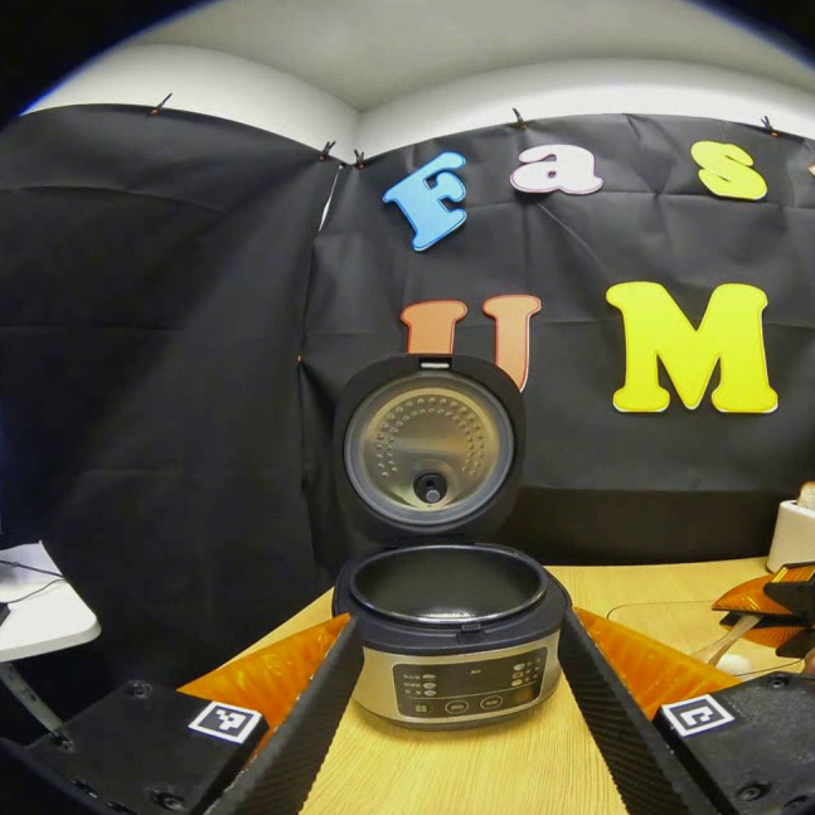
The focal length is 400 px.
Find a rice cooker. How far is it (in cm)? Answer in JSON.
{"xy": [407, 459], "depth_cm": 44.7}
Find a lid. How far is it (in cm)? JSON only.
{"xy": [430, 406], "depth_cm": 42.2}
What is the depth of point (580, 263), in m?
0.700
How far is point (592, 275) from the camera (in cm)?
68.9
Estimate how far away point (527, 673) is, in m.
0.257
